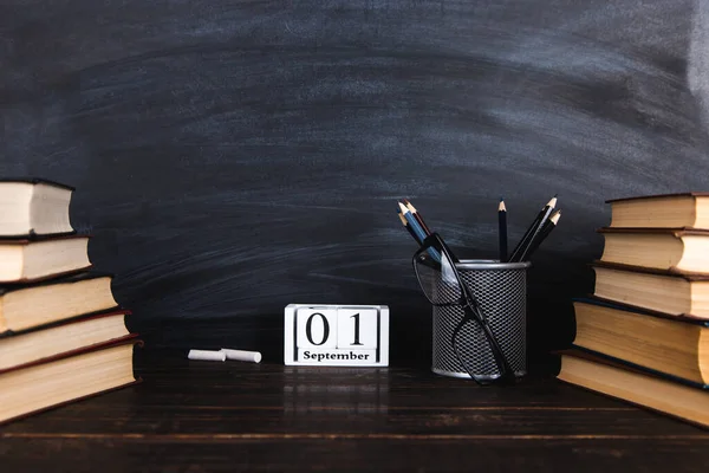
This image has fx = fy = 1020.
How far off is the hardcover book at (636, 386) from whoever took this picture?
816 mm

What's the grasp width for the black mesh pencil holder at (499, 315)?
90 mm

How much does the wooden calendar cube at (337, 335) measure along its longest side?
95 mm

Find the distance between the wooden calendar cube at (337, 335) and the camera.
938 mm

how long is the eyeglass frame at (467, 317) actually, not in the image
141 mm

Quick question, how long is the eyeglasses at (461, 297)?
139 mm

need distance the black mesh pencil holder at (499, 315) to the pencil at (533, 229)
83 mm

